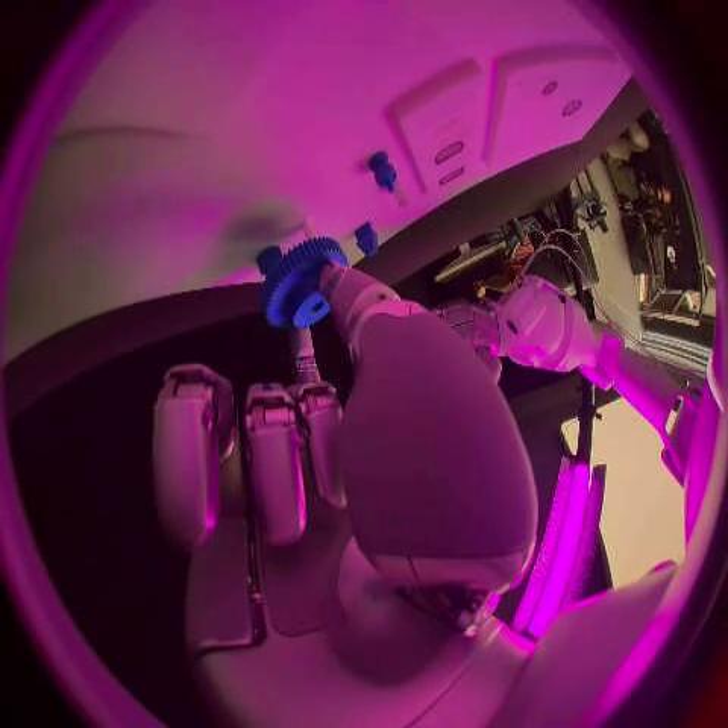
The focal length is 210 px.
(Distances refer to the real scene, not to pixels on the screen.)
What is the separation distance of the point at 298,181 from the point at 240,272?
87 millimetres

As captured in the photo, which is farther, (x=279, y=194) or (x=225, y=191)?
(x=279, y=194)

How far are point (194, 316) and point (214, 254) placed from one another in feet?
0.335

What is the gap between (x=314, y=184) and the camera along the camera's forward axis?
0.105m

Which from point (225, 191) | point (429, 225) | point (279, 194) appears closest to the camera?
point (225, 191)

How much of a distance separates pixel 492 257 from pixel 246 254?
5.144ft

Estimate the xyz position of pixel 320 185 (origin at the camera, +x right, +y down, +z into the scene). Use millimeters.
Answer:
(-24, -90, 109)

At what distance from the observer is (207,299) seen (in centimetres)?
16.5

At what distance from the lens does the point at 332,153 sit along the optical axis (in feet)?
0.291

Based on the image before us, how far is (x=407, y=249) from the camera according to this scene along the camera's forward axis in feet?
1.139

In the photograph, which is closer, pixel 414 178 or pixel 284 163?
pixel 284 163

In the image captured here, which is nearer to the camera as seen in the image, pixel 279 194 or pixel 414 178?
pixel 279 194

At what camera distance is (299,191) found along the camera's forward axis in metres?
0.105

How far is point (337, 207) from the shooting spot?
140 millimetres

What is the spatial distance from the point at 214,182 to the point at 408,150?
0.381 feet

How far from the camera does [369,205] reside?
157 mm

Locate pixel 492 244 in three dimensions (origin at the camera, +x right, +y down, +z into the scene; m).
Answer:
(0.920, -0.663, 1.146)

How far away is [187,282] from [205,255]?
29mm

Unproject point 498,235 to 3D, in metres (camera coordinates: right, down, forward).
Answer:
(0.968, -0.718, 1.121)

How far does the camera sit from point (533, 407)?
6.520ft

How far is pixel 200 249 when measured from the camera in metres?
0.097

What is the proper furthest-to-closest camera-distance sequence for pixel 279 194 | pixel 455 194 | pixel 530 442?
1. pixel 530 442
2. pixel 455 194
3. pixel 279 194

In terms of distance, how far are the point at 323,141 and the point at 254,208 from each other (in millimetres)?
50
